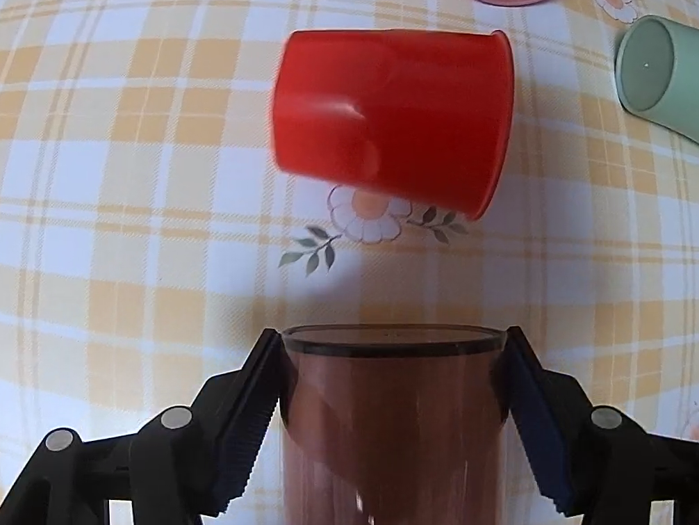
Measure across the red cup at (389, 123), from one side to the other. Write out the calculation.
Actual span ~ 5.0 cm
Edge pixels: (374, 191), (410, 30)
Apparent span = sqrt((410 - 374)**2 + (191 - 30)**2) = 165 px
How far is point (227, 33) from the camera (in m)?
0.160
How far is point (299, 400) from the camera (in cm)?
9.5
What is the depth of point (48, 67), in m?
0.140
